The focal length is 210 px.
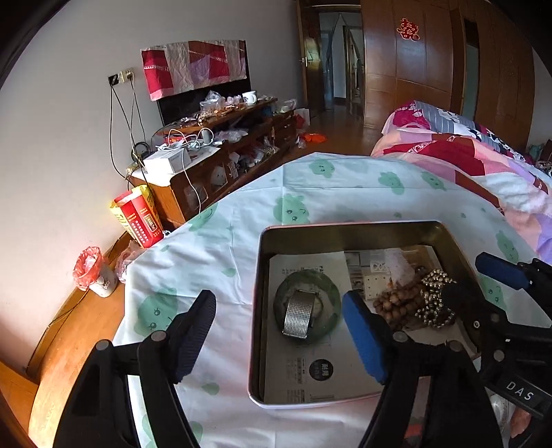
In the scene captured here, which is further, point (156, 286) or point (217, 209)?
point (217, 209)

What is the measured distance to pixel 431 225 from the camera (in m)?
0.187

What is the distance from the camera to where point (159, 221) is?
1089mm

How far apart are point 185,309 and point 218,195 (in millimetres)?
1110

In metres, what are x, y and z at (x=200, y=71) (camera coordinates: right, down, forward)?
(-0.505, -1.075, 0.992)

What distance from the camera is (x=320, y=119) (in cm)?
290.3

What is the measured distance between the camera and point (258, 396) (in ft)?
0.318

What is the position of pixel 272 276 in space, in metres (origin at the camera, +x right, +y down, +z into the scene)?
(-0.005, 0.038, 0.202)

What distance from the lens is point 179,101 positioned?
101.0 cm

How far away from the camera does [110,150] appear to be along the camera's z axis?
33.09 inches

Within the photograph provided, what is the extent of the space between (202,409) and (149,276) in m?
0.153

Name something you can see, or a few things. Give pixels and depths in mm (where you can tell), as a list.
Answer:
- green jade bangle [331,296]
- brown wooden bead string [393,303]
- cluttered wooden TV cabinet [221,154]
- metal tin [345,230]: 196 mm
- quilted bed [476,161]
- silver mesh watch band [299,316]

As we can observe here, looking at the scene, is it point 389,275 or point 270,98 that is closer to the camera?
point 389,275

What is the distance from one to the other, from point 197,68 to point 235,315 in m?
1.472

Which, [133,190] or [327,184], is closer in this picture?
[327,184]

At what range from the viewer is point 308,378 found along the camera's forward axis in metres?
0.134

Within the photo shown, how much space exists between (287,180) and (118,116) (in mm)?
1184

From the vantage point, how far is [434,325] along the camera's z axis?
142mm
